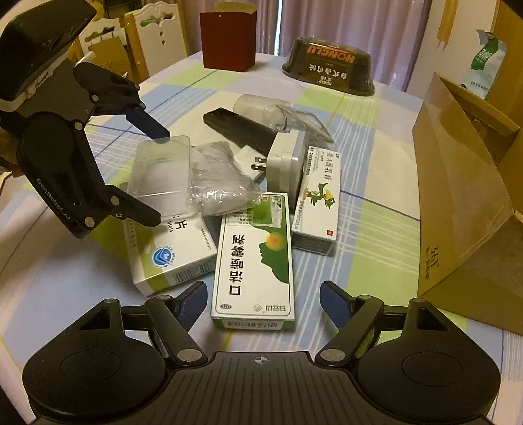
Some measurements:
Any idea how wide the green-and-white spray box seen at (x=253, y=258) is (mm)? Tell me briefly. Something like 54 millimeters.
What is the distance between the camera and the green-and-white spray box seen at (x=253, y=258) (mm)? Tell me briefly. 174 millimeters from the camera.
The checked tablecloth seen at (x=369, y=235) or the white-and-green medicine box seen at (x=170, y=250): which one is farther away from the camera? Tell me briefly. The checked tablecloth, I'd say.
